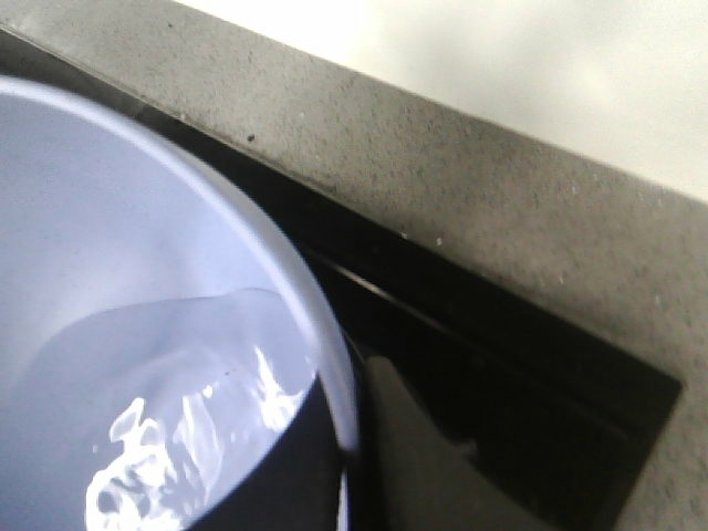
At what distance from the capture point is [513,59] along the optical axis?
326 mm

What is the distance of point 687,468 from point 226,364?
9.99 inches

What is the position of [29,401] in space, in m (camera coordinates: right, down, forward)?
(-0.091, 0.041, 0.151)

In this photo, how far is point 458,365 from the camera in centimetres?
31.9

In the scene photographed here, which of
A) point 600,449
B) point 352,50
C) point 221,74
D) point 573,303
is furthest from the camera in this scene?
point 221,74

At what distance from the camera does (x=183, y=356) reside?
15.0cm

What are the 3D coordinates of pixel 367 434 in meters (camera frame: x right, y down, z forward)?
(0.002, 0.031, 0.093)

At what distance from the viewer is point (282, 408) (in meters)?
0.139

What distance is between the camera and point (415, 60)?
382 mm

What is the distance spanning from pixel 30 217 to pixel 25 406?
53 millimetres

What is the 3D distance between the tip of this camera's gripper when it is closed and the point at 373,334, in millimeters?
222

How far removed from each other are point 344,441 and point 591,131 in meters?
0.311

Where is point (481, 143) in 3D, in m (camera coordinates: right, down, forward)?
(0.087, -0.078, 0.381)

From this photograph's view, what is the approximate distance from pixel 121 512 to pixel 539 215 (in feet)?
0.944

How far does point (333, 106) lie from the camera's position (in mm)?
427

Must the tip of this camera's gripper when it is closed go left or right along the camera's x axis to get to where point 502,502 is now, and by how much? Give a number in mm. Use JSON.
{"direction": "right", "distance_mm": 17}

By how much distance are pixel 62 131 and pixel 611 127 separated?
30.5 cm

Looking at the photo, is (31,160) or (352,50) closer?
(31,160)

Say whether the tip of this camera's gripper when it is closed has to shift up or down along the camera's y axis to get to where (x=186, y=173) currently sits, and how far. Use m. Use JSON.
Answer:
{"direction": "up", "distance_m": 0.049}

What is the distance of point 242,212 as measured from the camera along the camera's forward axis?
11.1 cm

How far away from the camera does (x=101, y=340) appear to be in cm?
15.3

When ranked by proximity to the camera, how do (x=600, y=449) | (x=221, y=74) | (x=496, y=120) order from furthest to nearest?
(x=221, y=74)
(x=496, y=120)
(x=600, y=449)

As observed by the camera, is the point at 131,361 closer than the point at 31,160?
No

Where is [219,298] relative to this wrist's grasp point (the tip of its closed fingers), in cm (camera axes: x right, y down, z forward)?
(-3.8, -2.0, 2.7)

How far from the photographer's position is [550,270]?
1.096 feet

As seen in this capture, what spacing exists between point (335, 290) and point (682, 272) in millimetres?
206

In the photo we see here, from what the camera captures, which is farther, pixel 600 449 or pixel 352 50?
pixel 352 50
